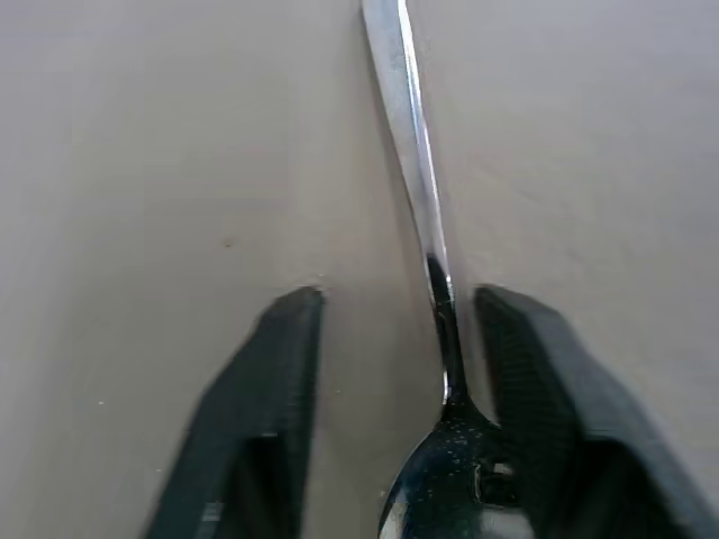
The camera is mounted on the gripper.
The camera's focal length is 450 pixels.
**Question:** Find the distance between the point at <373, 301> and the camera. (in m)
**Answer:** The range from the camera to the point at <373, 301> is 0.10 meters.

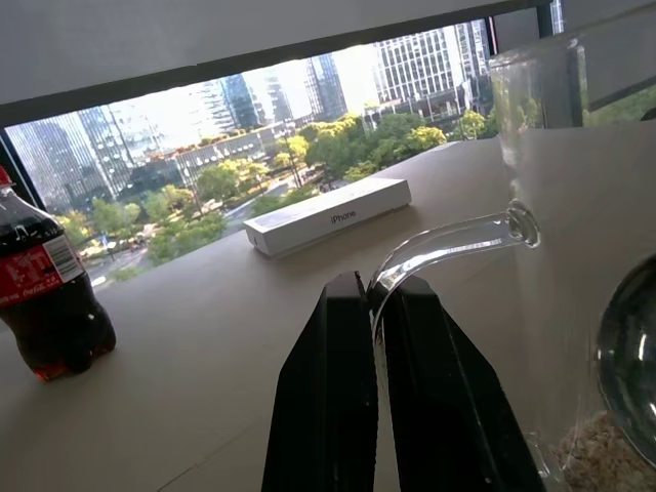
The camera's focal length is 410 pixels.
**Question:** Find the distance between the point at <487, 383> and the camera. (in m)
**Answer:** The range from the camera to the point at <487, 383> is 0.06 meters.

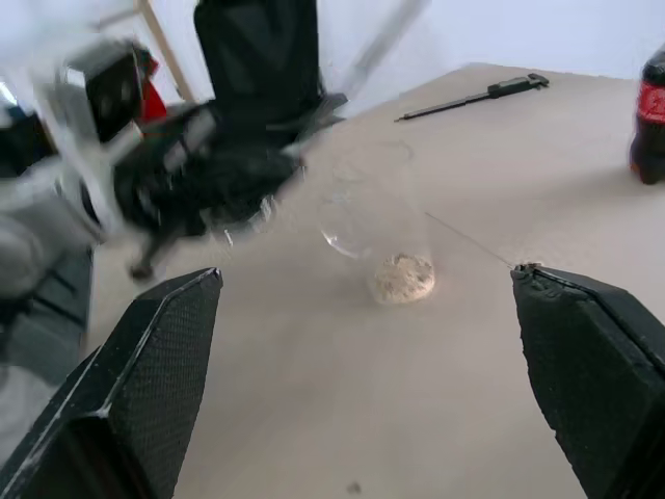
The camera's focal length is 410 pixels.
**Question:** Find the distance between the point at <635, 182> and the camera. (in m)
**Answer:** The range from the camera to the point at <635, 182> is 0.38 meters.

